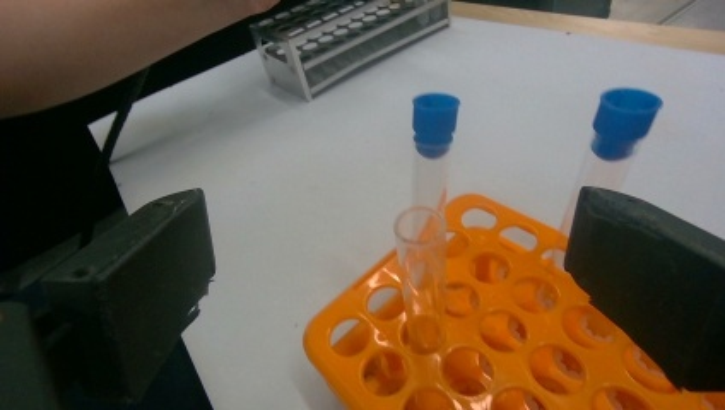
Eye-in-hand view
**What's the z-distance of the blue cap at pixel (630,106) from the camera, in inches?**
4.6 in.

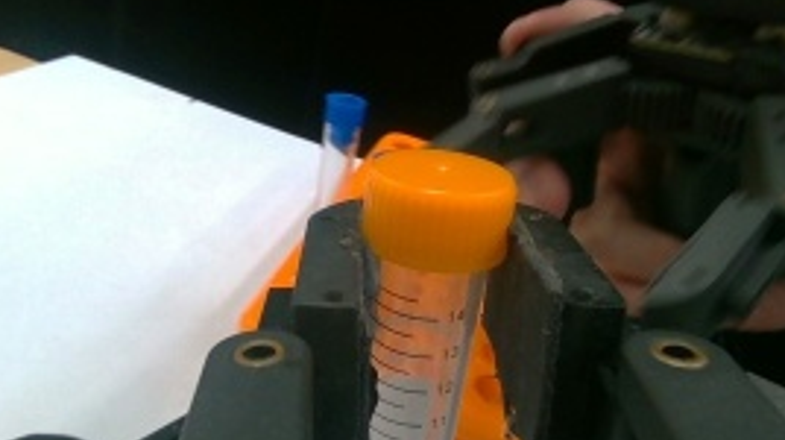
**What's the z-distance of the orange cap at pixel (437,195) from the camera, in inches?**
3.5 in.

